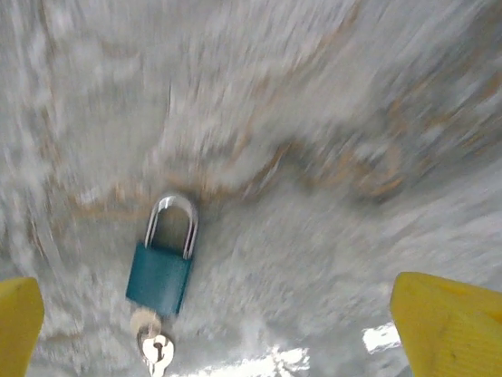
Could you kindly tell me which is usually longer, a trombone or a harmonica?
A trombone is usually much longer than a harmonica.
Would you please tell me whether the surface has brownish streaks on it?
Yes, brownish streaks run across the grey surface.
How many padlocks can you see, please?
There is one padlock.
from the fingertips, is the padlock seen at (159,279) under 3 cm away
Nope.
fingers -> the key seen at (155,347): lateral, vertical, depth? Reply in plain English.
Approximately 2.7 cm to the left, 7.0 cm down and 3.6 cm forward.
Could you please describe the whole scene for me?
A teal padlock with a silver-coloured shackle lies on a grey, marble-like surface with brownish veins, with a key at its lower end. Yellow gripper fingers show at the left and right edges, and bright reflections shine near the bottom. The picture is somewhat blurry.
